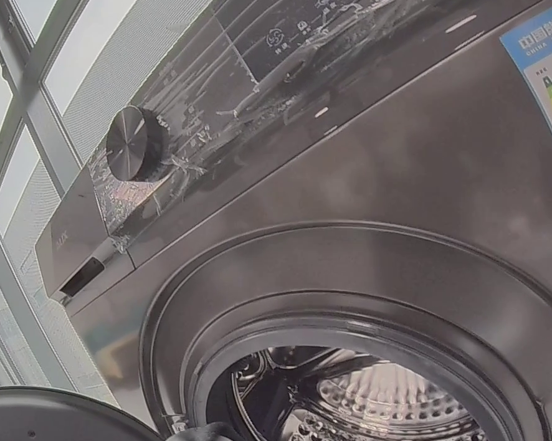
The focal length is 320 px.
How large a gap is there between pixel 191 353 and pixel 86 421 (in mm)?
152

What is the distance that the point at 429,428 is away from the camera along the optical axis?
18.10 inches

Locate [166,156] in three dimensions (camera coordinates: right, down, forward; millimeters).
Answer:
(-77, -48, 224)

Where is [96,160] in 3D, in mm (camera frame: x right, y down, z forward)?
(-166, -62, 274)

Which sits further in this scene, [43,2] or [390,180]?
[43,2]

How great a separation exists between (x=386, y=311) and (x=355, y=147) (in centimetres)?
10.2

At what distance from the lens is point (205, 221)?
231mm

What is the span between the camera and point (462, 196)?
16.4cm

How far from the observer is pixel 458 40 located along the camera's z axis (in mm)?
146

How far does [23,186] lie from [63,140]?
67.1 cm

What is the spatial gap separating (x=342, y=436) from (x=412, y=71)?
56.4 cm

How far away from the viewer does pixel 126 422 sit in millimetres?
296

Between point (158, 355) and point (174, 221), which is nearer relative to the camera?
point (174, 221)

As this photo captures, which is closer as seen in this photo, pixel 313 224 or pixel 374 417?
pixel 313 224

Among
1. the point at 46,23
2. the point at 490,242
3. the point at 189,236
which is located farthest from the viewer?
the point at 46,23

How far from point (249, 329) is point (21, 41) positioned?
6.782ft

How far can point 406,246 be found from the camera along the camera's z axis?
18.5cm

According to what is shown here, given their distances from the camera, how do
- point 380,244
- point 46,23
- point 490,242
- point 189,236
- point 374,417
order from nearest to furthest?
point 490,242
point 380,244
point 189,236
point 374,417
point 46,23

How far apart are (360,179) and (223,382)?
269 millimetres

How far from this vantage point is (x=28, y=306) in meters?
1.98

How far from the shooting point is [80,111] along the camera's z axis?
133.3 cm

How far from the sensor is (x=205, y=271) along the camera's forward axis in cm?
25.1

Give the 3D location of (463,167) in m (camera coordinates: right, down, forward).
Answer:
(0.095, -0.028, 0.160)
